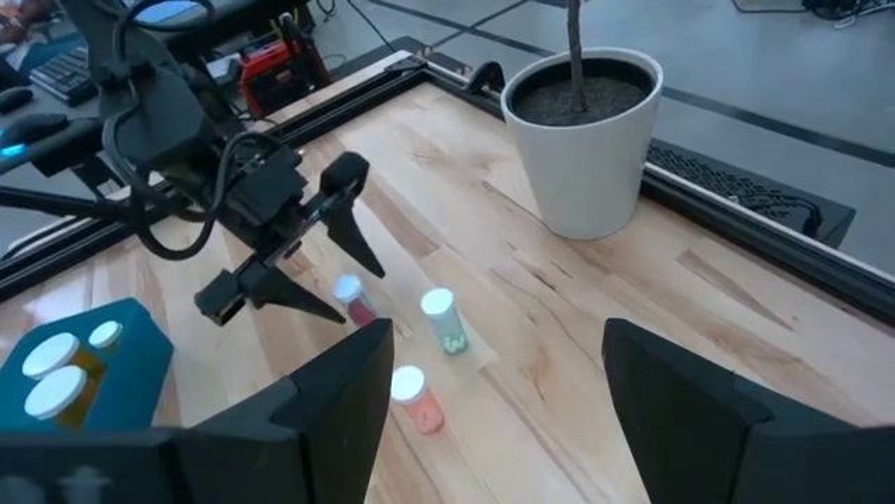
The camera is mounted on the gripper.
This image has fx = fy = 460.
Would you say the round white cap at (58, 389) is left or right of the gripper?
Left for the round white cap at (58, 389).
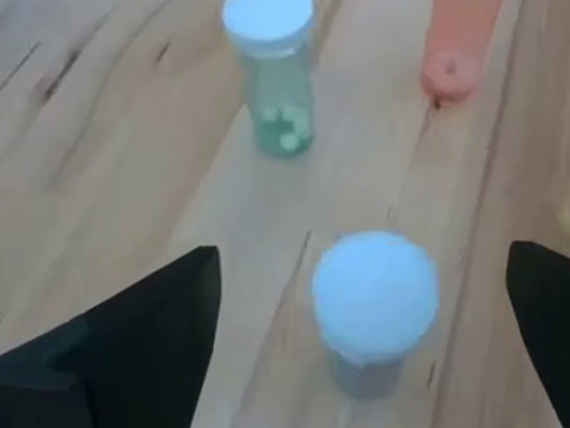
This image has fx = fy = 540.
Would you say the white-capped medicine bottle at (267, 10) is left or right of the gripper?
Left for the white-capped medicine bottle at (267, 10).
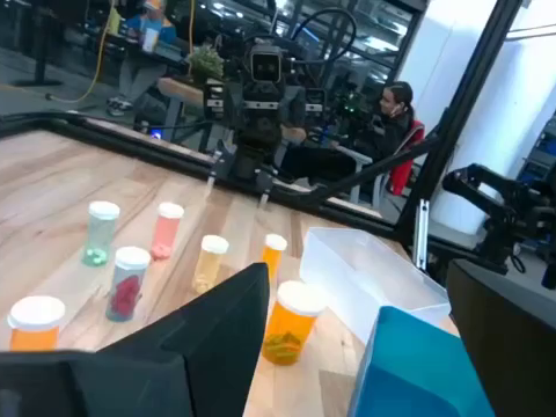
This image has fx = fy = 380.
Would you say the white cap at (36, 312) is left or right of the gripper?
Left for the white cap at (36, 312).
